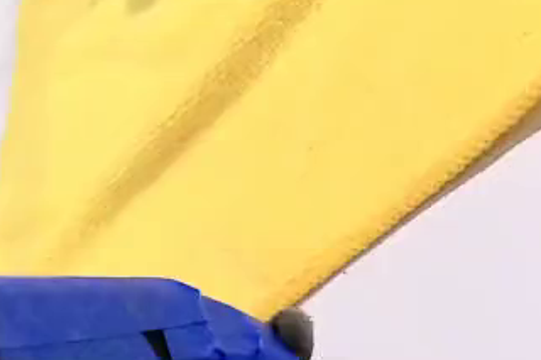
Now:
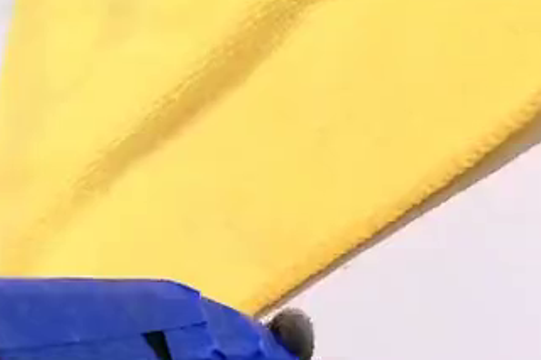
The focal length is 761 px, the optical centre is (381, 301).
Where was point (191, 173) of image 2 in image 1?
[191, 197]
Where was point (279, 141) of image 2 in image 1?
[273, 157]
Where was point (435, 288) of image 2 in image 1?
[433, 284]
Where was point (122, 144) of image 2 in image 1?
[123, 177]
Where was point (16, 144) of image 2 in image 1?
[21, 188]
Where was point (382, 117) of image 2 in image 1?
[371, 124]
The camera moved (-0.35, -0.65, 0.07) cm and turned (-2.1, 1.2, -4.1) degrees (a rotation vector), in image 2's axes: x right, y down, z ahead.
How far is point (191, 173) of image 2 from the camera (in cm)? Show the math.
In image 1: (191, 197)
Lens distortion: small
Without the rotation = (191, 197) rotated by (2.1, -1.2, 4.1) degrees = (182, 154)
Parallax in y = 154 - 173 = -19 px
Pixels from centre = 154 - 301 = -147 px
Depth = (focal length × move down - pixels from centre × move ahead) / parallax = (761 × (-0.65) - (-147) × 0.07) / (-19) = (-494.65 - (-10.29)) / (-19) = -484.36 / (-19) = 25.5 cm
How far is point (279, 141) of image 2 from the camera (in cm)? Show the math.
In image 1: (273, 157)
Lens distortion: small
Without the rotation = (273, 157) rotated by (2.1, -1.2, 4.1) degrees = (267, 119)
Parallax in y = 119 - 141 = -22 px
Pixels from centre = 119 - 301 = -182 px
Depth = (focal length × move down - pixels from centre × move ahead) / parallax = (761 × (-0.65) - (-182) × 0.07) / (-22) = (-494.65 - (-12.74)) / (-22) = -481.91 / (-22) = 21.9 cm
